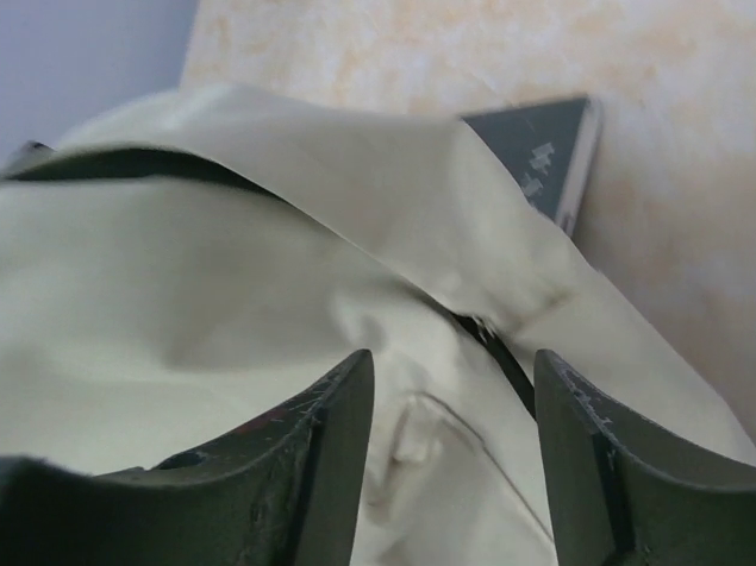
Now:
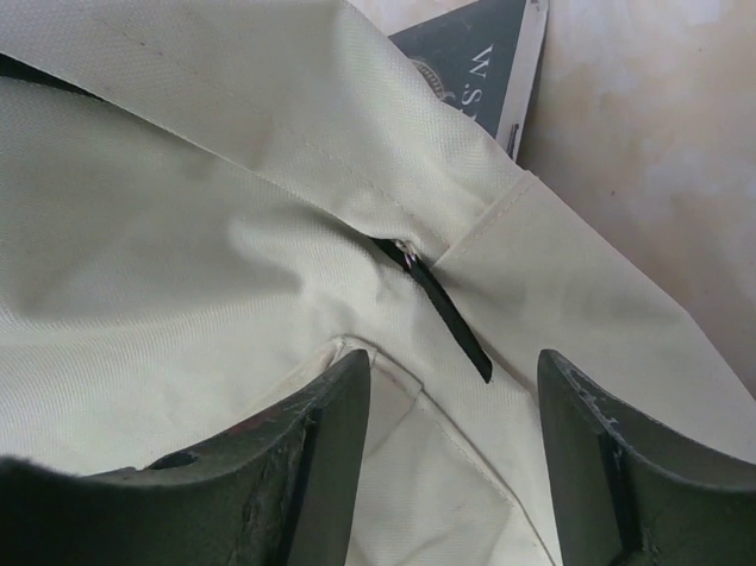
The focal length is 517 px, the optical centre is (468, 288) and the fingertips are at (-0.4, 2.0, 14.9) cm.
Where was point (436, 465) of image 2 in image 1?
[490, 518]
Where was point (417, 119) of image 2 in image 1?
[510, 221]
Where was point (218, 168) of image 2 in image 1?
[341, 252]
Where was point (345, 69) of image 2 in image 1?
[457, 179]
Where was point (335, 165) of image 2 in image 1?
[435, 253]
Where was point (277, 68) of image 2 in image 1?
[407, 178]
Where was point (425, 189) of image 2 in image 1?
[507, 278]
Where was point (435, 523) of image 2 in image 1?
out of view
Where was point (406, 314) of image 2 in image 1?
[476, 379]
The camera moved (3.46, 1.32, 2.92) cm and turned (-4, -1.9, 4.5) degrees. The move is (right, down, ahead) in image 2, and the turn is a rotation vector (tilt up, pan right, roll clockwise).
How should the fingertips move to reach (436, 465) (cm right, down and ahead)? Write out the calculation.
In image 1: (490, 518)
Lens distortion: small
With the camera's turn undone = (490, 518) rotated by (4, 1.9, -4.5) degrees = (522, 474)
Parallax in x = 522 - 436 = 86 px
Pixels from centre = 522 - 468 = 54 px
Depth = (focal length * move right - pixels from centre * move ahead) / parallax = (517 * 3.46 - 54 * 2.92) / 86 = (1788.82 - 157.68) / 86 = 1631.14 / 86 = 19.0 cm
Right of the camera = (x - centre x) * depth / focal length = (436 - 468) * 19.0 / 517 = -1.2 cm
Down from the camera = (y - centre y) * depth / focal length = (465 - 288) * 19.0 / 517 = 6.5 cm
Offset = (right, down, depth) - fingertips = (-1.2, 6.5, 19.0) - (-0.4, 2.0, 14.9) = (-0.8, 4.5, 4.1) cm
Is that point where the fingertips would close? no
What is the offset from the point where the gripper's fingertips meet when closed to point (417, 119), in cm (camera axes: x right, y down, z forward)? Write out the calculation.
In image 1: (510, 221)
Lens distortion: small
With the camera's turn undone = (510, 221) rotated by (4, 1.9, -4.5) degrees = (521, 180)
Parallax in x = 521 - 417 = 104 px
Pixels from centre = 521 - 468 = 53 px
Depth = (focal length * move right - pixels from centre * move ahead) / parallax = (517 * 3.46 - 53 * 2.92) / 104 = (1788.82 - 154.76) / 104 = 1634.06 / 104 = 15.7 cm
Right of the camera = (x - centre x) * depth / focal length = (417 - 468) * 15.7 / 517 = -1.5 cm
Down from the camera = (y - centre y) * depth / focal length = (119 - 288) * 15.7 / 517 = -5.1 cm
Offset = (right, down, depth) - fingertips = (-1.5, -5.1, 15.7) - (-0.4, 2.0, 14.9) = (-1.1, -7.1, 0.8) cm
Is that point where the fingertips would close? no
